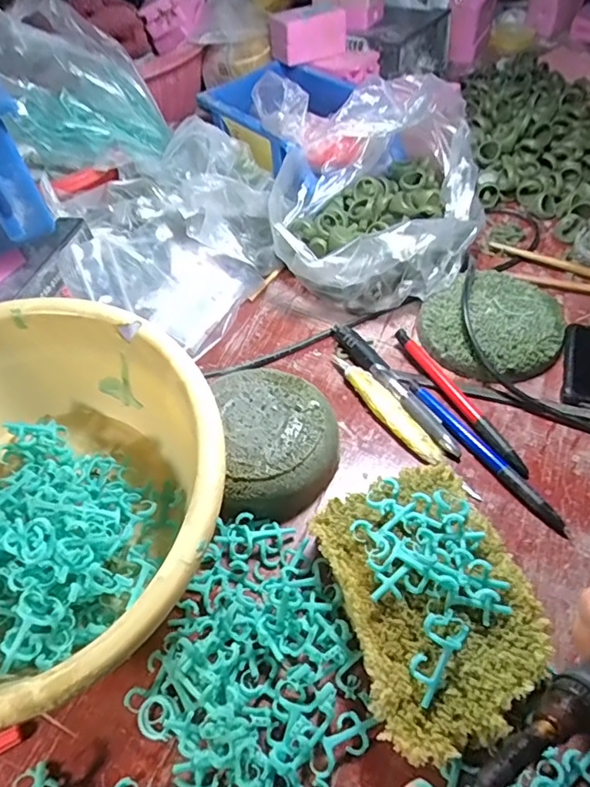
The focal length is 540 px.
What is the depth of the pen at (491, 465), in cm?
36.0
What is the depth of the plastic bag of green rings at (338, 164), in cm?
46.0
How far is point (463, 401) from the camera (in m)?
0.379
